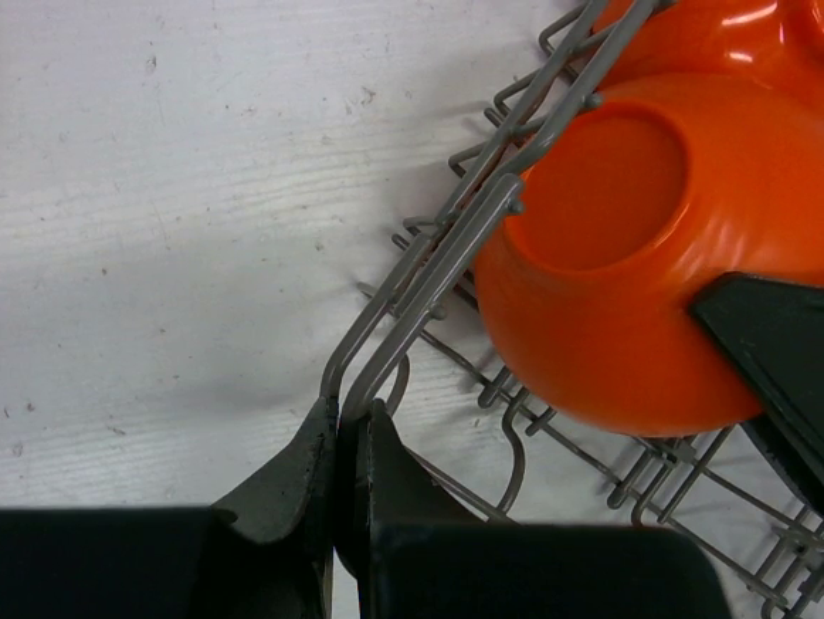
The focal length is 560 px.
The dish rack at (498, 188) closer than 1 in to the fingertips? Answer yes or no.
No.
Work out how far the gripper fingertips are from the glossy orange bowl at (664, 192). [inches] A rough figure will do.
4 in.
